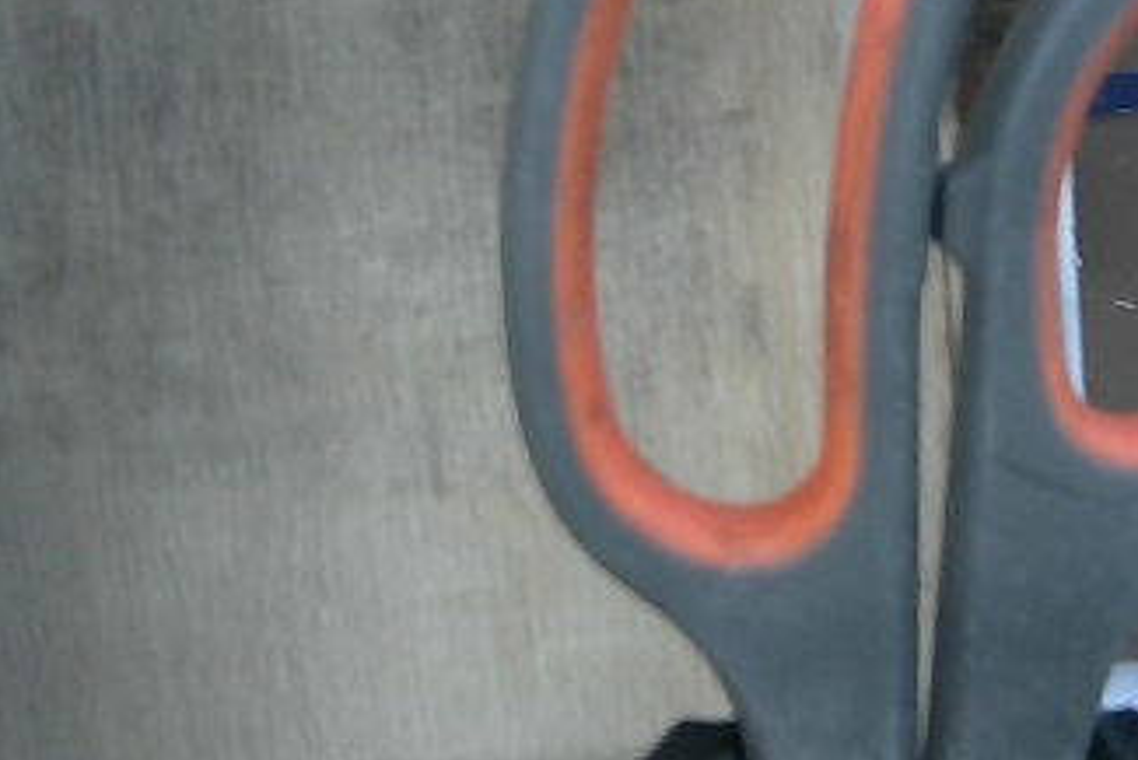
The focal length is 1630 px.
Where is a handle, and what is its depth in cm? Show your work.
Location: (793, 590)
Edges: (504, 308), (915, 344)
Apparent size = √((915 − 504)² + (344 − 308)²) = 413 px
Real size ≈ 3.5 cm
Depth = focal length × real size / apparent size = 1630 × 3.5 / 413 = 13.8 cm
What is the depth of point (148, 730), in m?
0.25
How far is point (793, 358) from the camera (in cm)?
24.2
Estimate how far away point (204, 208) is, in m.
0.24
